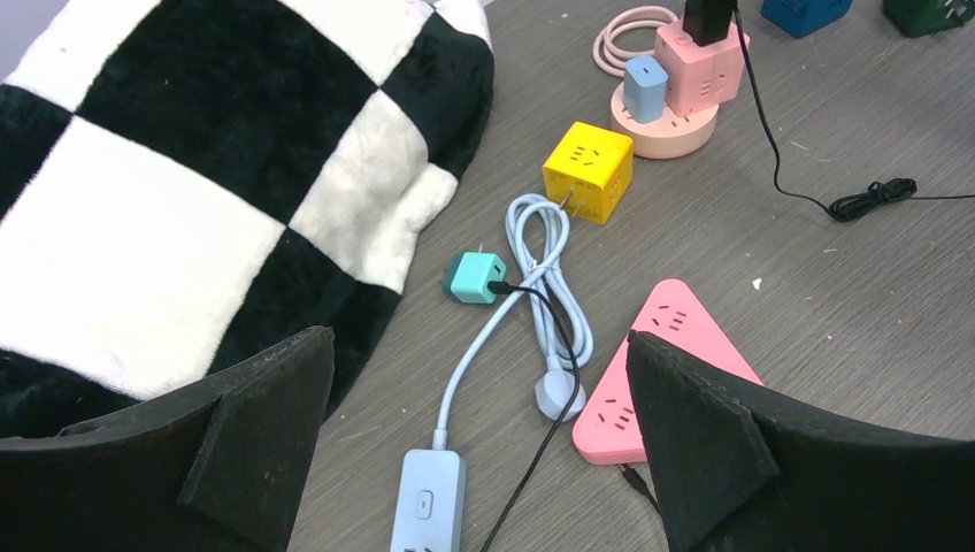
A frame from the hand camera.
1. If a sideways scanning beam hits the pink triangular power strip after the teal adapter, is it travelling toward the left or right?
right
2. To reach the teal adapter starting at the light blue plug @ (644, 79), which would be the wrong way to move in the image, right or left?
right
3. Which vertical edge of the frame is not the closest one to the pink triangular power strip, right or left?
left
